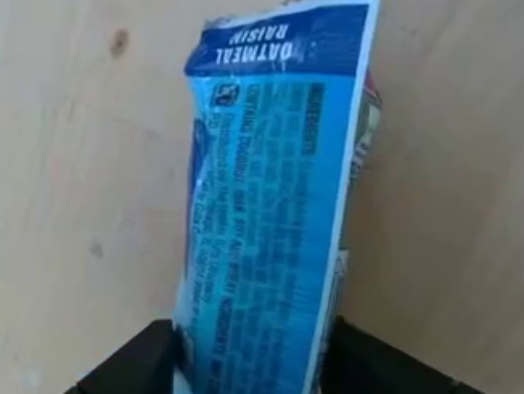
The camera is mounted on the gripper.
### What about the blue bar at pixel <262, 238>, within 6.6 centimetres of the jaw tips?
Yep

